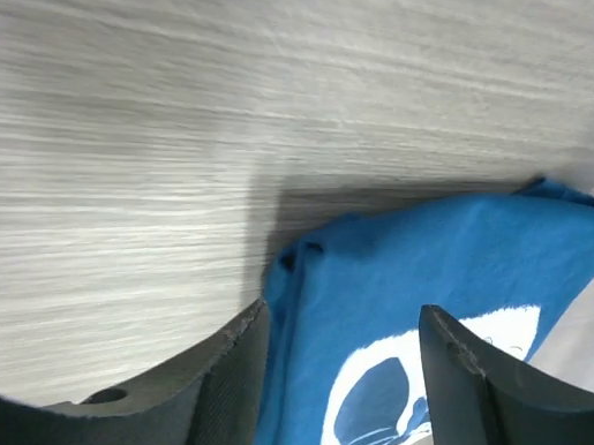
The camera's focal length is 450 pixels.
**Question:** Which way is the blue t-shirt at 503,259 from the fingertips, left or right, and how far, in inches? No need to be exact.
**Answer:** 4 right

